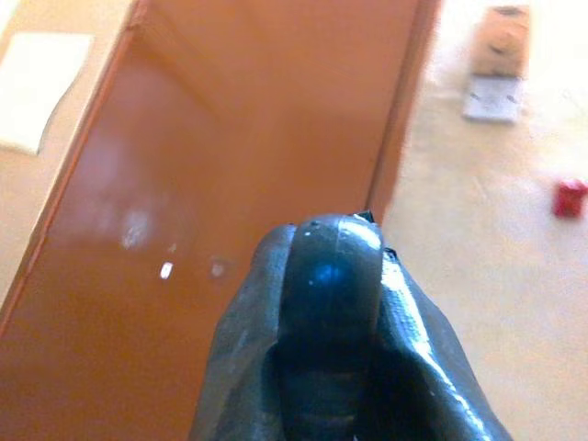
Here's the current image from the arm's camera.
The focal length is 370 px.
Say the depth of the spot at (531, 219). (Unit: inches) 25
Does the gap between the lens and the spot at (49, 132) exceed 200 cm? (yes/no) no
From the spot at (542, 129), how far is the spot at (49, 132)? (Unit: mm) 1126
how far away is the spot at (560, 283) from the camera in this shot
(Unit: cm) 59
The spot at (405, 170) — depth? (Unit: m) 0.73
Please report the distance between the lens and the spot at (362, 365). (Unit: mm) 60
